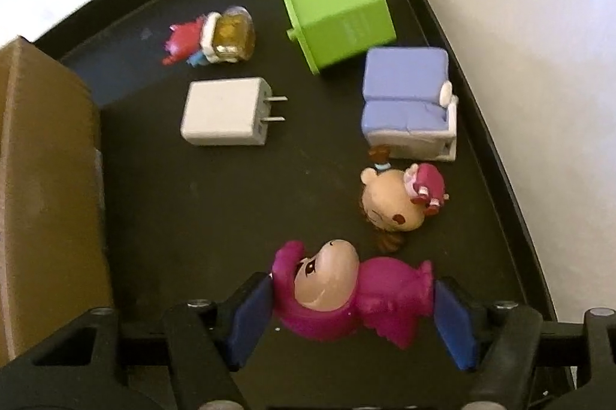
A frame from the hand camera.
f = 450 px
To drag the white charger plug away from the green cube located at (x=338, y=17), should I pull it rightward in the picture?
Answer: no
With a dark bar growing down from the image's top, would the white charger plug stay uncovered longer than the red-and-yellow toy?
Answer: yes
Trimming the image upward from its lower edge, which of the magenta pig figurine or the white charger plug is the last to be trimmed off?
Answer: the white charger plug
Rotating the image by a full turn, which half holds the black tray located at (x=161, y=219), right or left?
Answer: left
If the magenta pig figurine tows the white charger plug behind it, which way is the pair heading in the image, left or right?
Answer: right
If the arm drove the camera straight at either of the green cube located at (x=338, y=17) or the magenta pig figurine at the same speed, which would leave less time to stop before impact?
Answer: the magenta pig figurine
